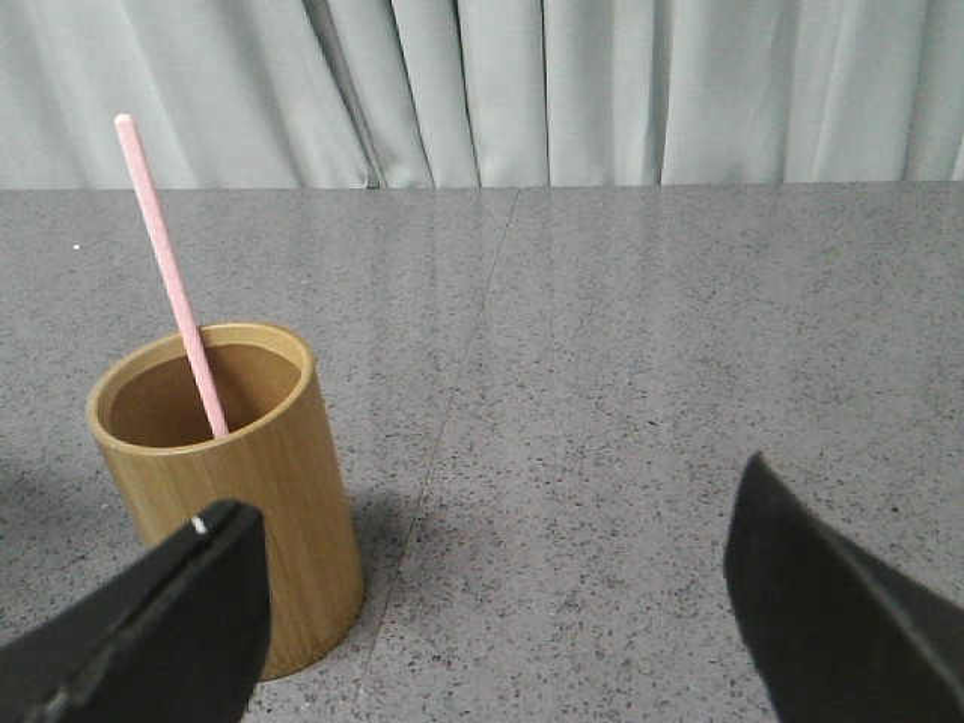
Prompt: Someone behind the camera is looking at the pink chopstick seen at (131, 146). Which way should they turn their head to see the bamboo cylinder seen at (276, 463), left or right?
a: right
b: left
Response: a

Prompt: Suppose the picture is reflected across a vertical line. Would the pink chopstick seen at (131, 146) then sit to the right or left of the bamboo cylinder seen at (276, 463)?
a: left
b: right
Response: b

